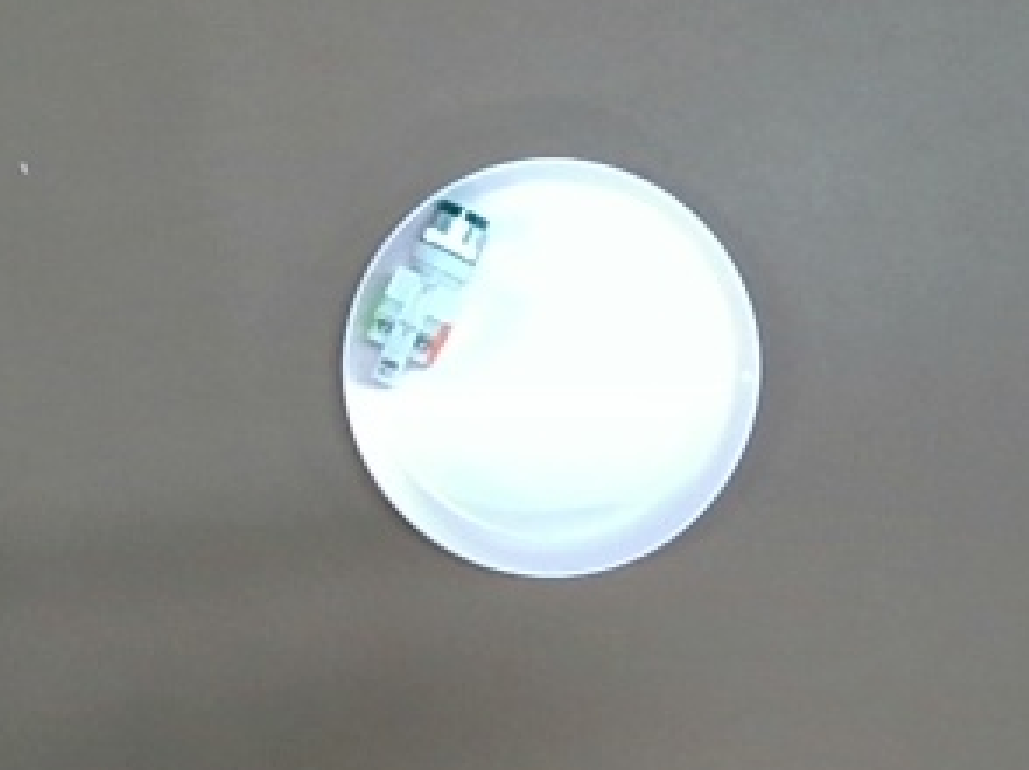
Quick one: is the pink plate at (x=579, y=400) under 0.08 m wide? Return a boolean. False
